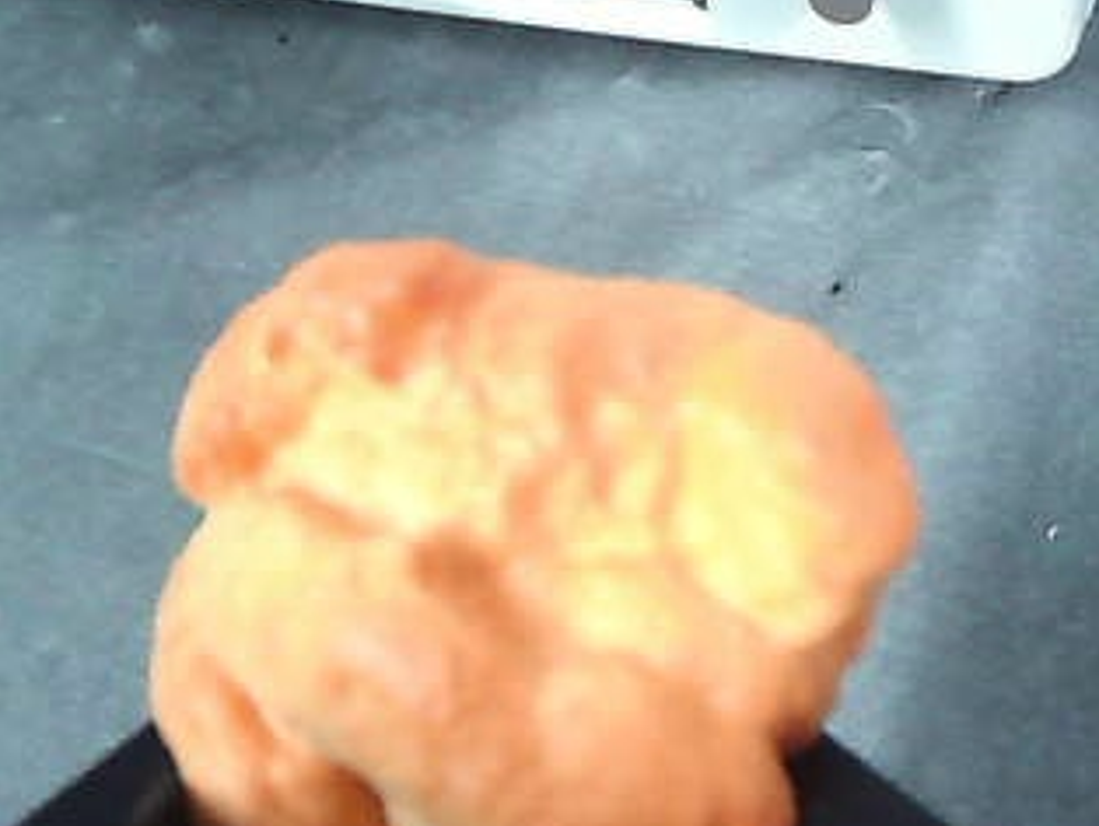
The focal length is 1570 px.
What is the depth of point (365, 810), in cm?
9.9
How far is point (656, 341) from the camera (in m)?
0.11
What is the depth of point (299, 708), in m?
0.10
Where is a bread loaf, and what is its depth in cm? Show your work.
Pixel: (530, 589)
Edge pixels: (160, 723), (807, 744)
Apparent size = √((807 - 160)² + (744 - 723)²) = 647 px
True size ≈ 4.3 cm
Depth = focal length × true size / apparent size = 1570 × 4.3 / 647 = 10.4 cm
